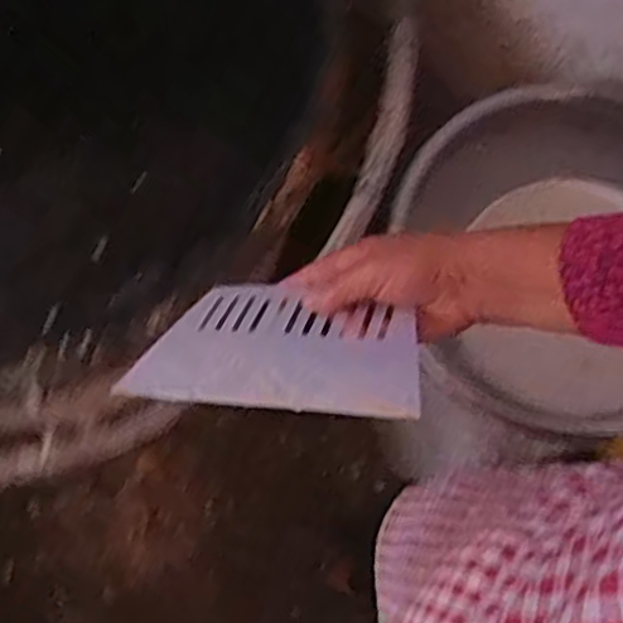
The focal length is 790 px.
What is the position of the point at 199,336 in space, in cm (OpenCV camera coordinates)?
(-7.2, 1.6, 50.8)

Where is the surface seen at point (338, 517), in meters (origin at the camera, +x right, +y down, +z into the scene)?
(0.042, 0.324, 1.226)

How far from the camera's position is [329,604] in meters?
1.23

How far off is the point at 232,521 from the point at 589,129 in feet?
2.70

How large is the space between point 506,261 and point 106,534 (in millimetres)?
946

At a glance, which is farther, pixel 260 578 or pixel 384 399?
pixel 260 578

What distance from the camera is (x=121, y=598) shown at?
120.1cm

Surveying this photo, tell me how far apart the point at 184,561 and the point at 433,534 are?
28.53 inches

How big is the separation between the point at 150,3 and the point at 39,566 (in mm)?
854

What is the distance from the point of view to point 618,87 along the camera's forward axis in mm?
676

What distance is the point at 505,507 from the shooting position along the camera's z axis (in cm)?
49.6

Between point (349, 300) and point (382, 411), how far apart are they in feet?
0.31

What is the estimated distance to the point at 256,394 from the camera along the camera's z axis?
17.81 inches

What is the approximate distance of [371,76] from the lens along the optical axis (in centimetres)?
70.8

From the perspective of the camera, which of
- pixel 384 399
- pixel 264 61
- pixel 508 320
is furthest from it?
pixel 264 61

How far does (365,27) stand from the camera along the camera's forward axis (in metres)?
0.67

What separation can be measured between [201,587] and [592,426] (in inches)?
31.53

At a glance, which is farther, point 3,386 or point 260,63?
point 260,63

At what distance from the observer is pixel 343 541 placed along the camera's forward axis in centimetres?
122.9

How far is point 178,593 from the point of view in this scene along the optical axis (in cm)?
121.9

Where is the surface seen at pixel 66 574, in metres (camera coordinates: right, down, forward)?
(-0.381, 0.408, 1.195)

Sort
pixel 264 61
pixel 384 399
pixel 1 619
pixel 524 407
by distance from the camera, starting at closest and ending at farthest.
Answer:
1. pixel 384 399
2. pixel 524 407
3. pixel 264 61
4. pixel 1 619

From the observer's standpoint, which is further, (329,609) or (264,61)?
(329,609)
